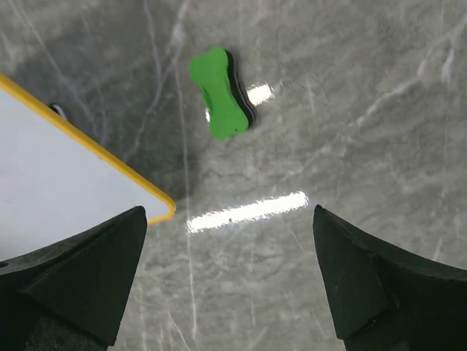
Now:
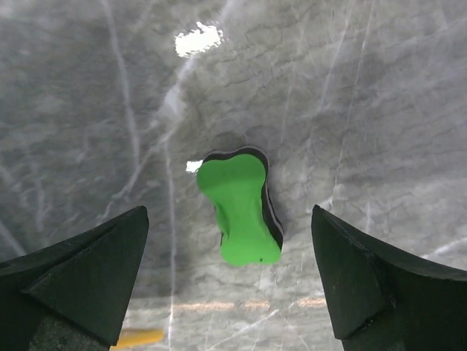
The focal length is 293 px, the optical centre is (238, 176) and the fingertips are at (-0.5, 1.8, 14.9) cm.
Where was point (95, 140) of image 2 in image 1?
[136, 71]
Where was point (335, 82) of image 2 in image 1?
out of view
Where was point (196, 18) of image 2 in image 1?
out of view
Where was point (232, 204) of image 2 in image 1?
[211, 86]
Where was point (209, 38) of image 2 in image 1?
out of view
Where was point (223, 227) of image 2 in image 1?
[209, 107]
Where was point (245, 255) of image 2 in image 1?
[225, 128]
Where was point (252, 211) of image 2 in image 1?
[223, 87]
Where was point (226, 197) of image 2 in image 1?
[207, 80]
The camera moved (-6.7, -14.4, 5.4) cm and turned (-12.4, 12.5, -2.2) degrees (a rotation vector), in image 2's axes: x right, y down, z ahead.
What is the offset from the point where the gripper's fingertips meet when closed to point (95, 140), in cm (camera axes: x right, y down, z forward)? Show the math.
In image 1: (136, 71)
Lens distortion: small
Without the rotation = (136, 71) rotated by (12.4, -12.5, 2.2) degrees = (45, -33)
Shift in y = -33 - 140 = -173 px
Pixels from centre = -33 - 176 = -209 px
Depth = (focal length × move down - pixels from centre × move ahead) / shift = (293 × (-14.4) - (-209) × 5.4) / (-173) = (-4219.2 - (-1128.6)) / (-173) = -3090.6 / (-173) = 17.9 cm
Right of the camera = (x - centre x) × depth / focal length = (95 - 238) × 17.9 / 293 = -8.7 cm
Down from the camera = (y - centre y) × depth / focal length = (140 - 176) × 17.9 / 293 = -2.2 cm
Offset = (right, down, depth) - fingertips = (-8.7, -2.2, 17.9) - (-0.5, 1.8, 14.9) = (-8.2, -4.0, 3.0) cm
Between the fingers? no
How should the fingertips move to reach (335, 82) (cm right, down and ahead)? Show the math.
In image 1: out of view, so can't triangulate
Estimated depth ≈ 14.2 cm
Right of the camera = (x - centre x) × depth / focal length = (335 - 238) × 14.2 / 293 = 4.7 cm
Down from the camera = (y - centre y) × depth / focal length = (82 - 176) × 14.2 / 293 = -4.6 cm
Offset = (right, down, depth) - fingertips = (4.7, -4.6, 14.2) - (-0.5, 1.8, 14.9) = (5.2, -6.4, -0.7) cm
Between the fingers? no
